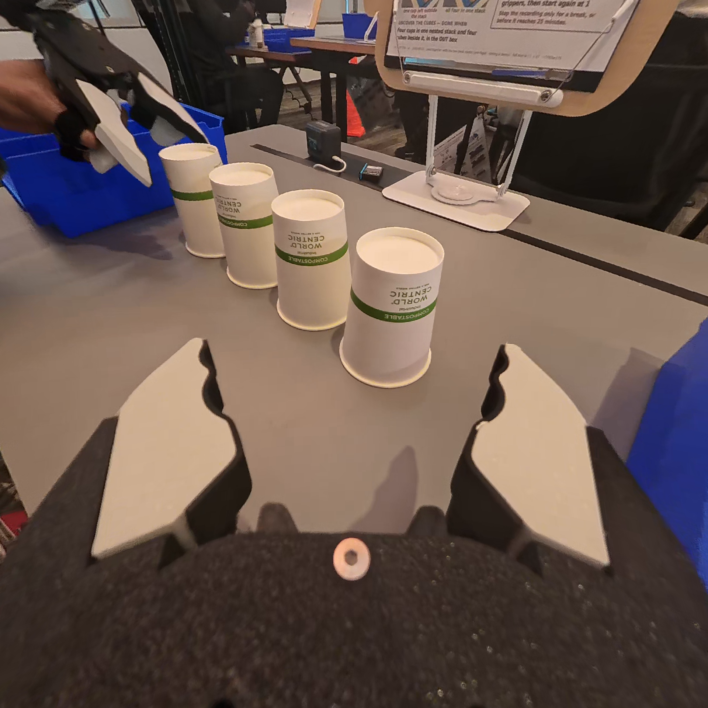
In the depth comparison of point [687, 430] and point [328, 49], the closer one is point [687, 430].
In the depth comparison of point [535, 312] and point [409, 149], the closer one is point [535, 312].
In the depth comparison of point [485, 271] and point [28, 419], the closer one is point [28, 419].
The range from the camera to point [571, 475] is 0.07 m.
